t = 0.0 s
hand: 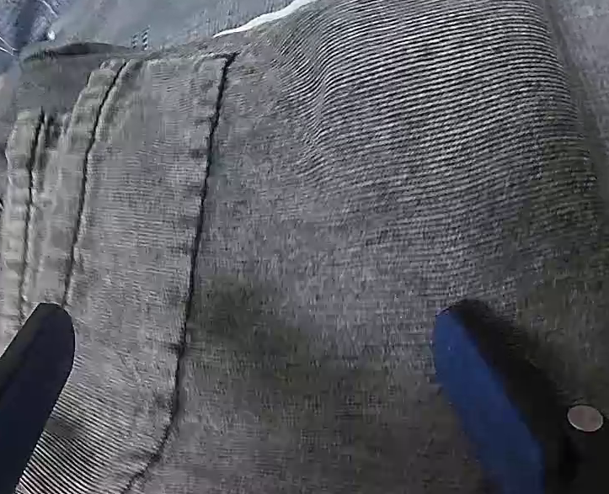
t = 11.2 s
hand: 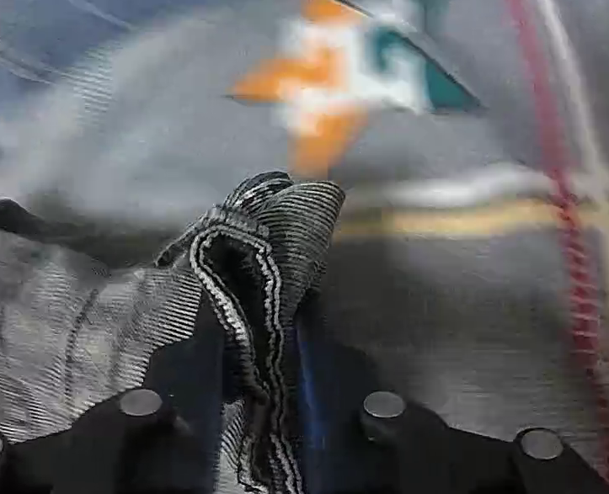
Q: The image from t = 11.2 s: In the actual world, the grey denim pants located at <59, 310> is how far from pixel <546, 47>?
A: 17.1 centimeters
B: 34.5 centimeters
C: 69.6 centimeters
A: A
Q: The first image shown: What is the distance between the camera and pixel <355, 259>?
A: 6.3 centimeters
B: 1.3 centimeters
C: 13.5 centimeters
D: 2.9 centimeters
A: C
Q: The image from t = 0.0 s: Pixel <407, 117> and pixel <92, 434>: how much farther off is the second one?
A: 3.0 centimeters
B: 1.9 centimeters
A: A
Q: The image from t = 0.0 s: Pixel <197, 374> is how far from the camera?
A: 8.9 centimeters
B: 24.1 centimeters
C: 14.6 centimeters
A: C
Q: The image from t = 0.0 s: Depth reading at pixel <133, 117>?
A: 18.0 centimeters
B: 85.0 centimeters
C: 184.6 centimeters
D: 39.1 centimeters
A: A
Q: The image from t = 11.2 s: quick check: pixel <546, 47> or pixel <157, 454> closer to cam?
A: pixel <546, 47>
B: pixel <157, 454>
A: B
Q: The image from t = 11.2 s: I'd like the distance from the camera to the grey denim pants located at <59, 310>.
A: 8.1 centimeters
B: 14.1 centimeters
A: B
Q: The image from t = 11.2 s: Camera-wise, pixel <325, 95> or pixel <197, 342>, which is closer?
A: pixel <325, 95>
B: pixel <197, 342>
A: B
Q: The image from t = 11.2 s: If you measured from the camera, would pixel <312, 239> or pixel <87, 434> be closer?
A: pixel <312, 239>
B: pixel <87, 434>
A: B
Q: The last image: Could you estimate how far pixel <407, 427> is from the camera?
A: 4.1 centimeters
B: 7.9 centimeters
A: B
